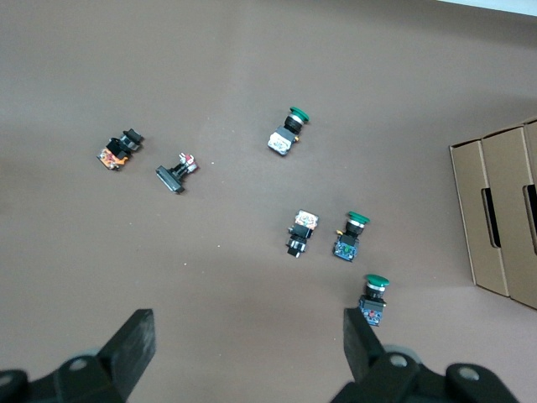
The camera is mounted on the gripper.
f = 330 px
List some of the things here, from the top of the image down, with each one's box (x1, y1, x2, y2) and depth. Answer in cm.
- green push button switch: [290, 107, 310, 123]; 53.9 cm
- cardboard box: [451, 121, 537, 308]; 44.3 cm
- green push button switch: [348, 211, 370, 224]; 53.4 cm
- green push button switch: [366, 275, 389, 287]; 52.8 cm

